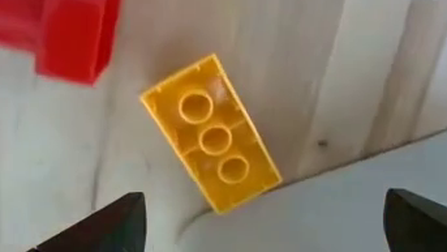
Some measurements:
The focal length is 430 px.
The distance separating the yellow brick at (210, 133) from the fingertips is 6.7 centimetres.
